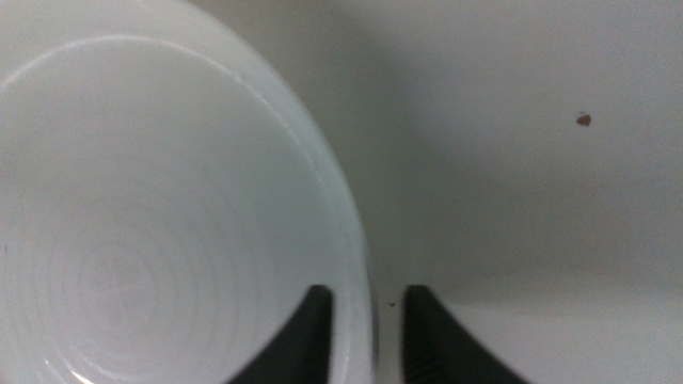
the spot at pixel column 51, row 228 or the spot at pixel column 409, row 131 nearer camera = the spot at pixel column 409, row 131
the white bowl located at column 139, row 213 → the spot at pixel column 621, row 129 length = 12.6 centimetres
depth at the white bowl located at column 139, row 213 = 14.0 centimetres
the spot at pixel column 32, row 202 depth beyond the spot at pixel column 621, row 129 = 4.5 centimetres
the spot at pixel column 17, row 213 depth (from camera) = 15.3 centimetres
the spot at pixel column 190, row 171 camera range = 13.6 centimetres
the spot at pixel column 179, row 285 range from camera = 13.8 centimetres
